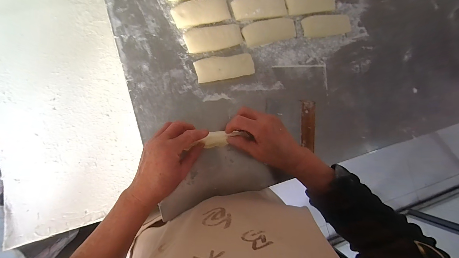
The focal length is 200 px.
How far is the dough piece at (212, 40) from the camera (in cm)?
41.7
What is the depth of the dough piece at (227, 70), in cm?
41.7
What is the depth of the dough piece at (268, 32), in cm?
44.4
